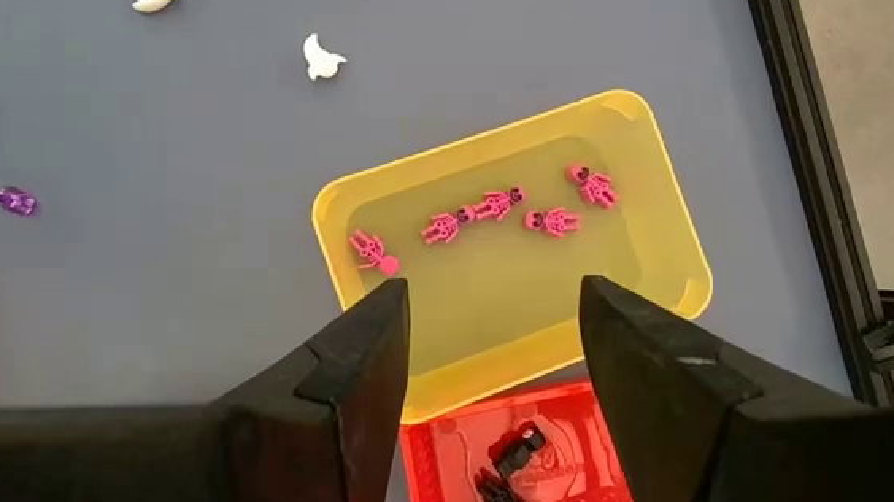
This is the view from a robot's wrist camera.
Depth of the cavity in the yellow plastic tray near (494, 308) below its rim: 6.1 cm
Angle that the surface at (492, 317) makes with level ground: 0°
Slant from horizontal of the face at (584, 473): 0°
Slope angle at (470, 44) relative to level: 0°
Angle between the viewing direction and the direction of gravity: 4°
